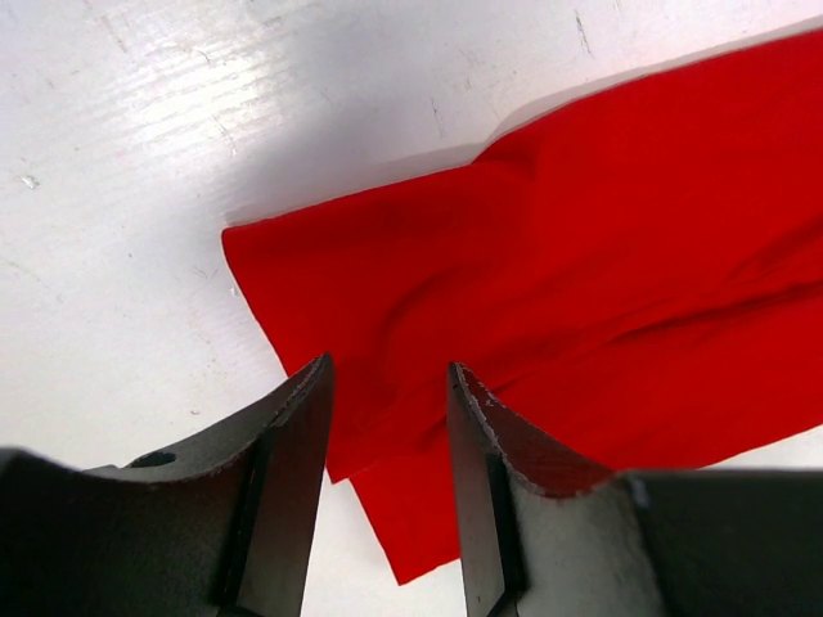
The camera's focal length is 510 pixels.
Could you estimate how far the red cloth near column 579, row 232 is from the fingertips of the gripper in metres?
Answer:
0.122 m
